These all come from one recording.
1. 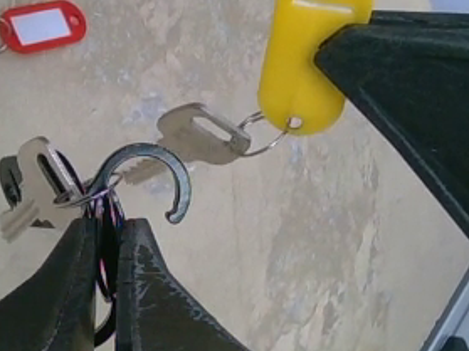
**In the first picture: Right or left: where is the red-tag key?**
Left.

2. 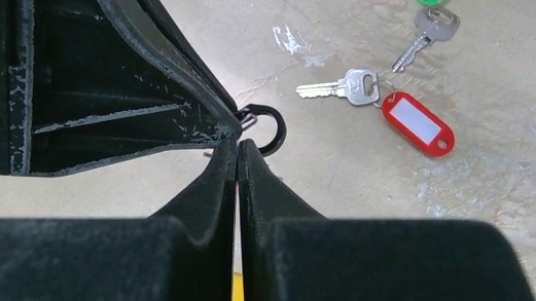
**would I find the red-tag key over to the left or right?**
Right.

